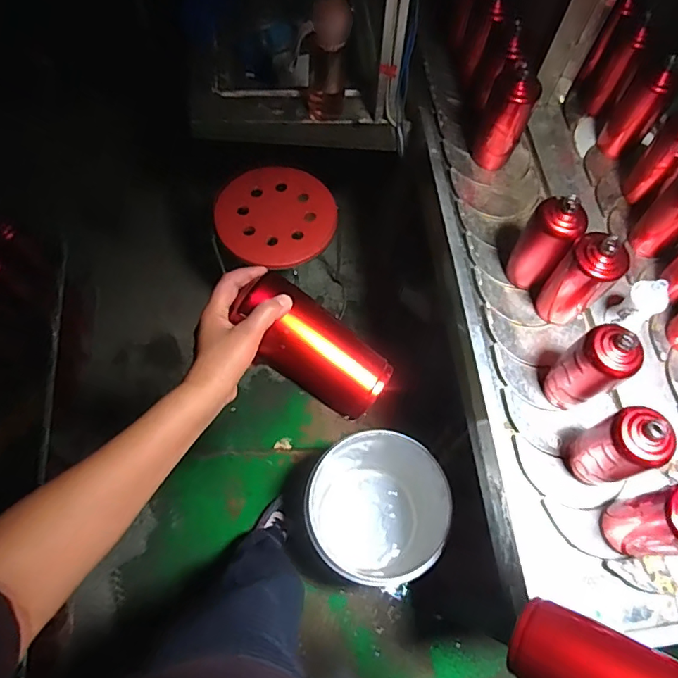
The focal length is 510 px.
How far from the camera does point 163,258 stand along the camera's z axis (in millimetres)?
1827

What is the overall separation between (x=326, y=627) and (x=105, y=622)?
1.836ft

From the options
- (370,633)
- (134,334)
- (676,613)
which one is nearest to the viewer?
(676,613)

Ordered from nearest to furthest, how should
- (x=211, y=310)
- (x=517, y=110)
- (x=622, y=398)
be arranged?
(x=211, y=310) < (x=622, y=398) < (x=517, y=110)

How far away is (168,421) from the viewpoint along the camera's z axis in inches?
17.36

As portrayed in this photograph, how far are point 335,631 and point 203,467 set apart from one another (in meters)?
0.553

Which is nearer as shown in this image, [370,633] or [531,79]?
[531,79]

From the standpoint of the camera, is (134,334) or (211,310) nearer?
(211,310)

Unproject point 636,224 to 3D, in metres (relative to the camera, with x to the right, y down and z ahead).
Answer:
(0.567, -0.219, 0.950)

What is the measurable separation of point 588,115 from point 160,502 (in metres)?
1.411

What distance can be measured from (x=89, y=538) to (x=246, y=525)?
3.471 ft

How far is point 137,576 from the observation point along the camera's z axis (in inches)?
52.48

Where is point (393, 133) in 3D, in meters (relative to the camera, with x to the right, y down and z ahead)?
(0.121, -0.448, 1.110)

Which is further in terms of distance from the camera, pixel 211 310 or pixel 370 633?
pixel 370 633

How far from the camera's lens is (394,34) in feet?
2.995

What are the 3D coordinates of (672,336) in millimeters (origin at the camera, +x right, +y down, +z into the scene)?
(583, -3, 865)

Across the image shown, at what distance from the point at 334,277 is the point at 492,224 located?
79.9cm

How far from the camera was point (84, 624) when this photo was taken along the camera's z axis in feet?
4.164

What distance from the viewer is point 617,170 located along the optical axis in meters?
1.032

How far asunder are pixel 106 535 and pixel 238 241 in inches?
36.70

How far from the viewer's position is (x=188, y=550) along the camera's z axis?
137.2cm

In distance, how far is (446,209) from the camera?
949 mm

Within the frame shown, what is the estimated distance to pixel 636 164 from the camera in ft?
3.177
